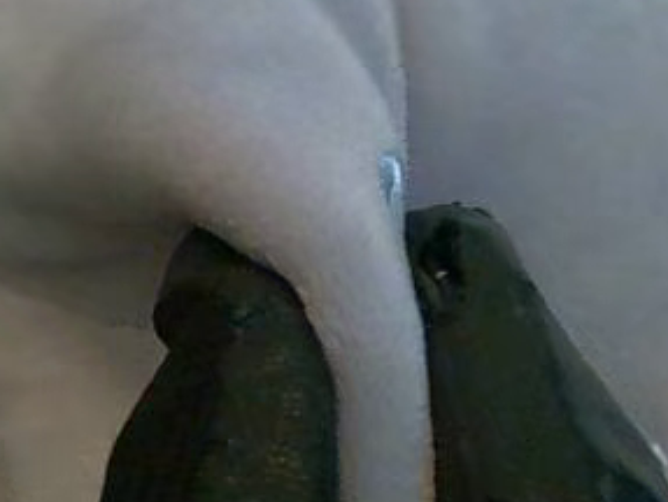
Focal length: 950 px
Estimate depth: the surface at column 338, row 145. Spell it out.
eight centimetres
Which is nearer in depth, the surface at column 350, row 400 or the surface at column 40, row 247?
the surface at column 350, row 400
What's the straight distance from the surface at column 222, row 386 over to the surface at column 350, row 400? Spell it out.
one centimetre
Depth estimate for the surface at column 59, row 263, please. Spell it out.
eleven centimetres
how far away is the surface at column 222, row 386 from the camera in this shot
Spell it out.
seven centimetres
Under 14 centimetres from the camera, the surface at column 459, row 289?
yes
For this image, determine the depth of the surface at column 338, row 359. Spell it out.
seven centimetres
